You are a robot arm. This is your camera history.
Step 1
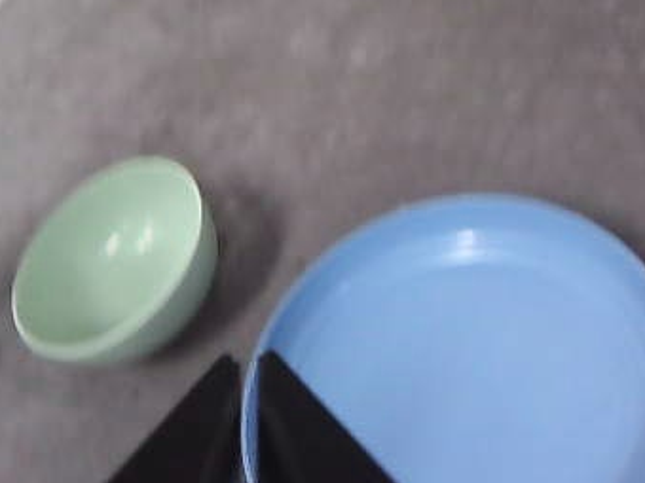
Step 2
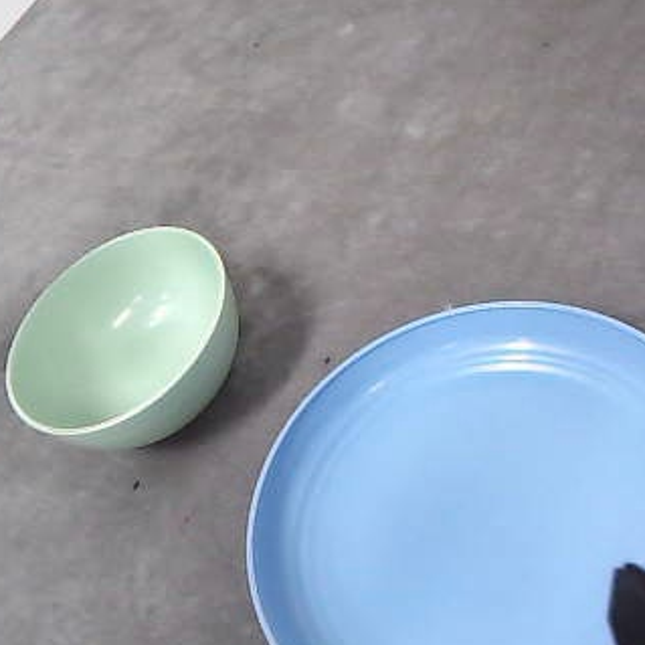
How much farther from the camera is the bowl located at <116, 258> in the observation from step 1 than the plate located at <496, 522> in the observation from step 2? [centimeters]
18.4 centimetres
